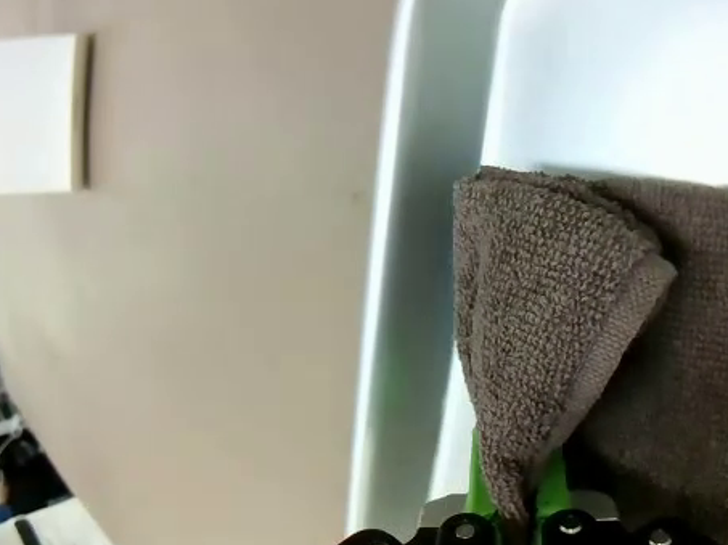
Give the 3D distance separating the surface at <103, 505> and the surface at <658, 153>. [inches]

I'd say 20.3 inches.

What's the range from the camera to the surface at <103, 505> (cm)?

Close to 46.6 centimeters.

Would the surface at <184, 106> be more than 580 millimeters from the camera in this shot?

no

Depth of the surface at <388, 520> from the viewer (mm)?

I'd estimate 186 millimeters.

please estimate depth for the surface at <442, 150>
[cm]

Roughly 15.3 centimeters.

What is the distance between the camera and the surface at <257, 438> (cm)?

Roughly 25.7 centimeters.

